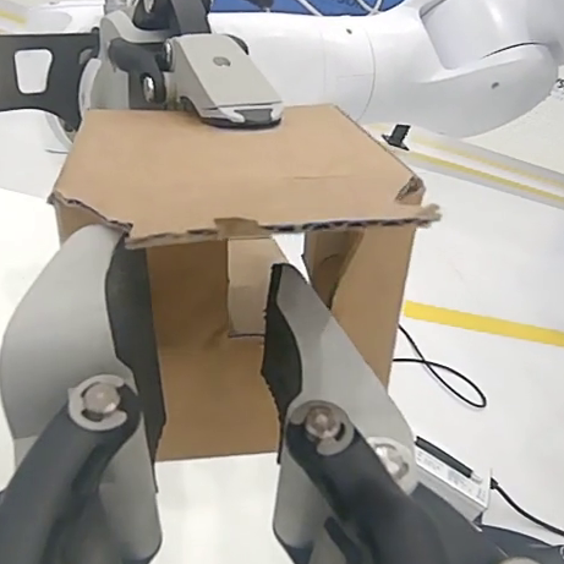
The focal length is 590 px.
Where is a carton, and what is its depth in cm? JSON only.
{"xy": [203, 196], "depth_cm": 12.4}
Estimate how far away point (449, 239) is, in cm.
255.7
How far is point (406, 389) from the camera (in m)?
1.618
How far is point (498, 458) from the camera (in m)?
1.508
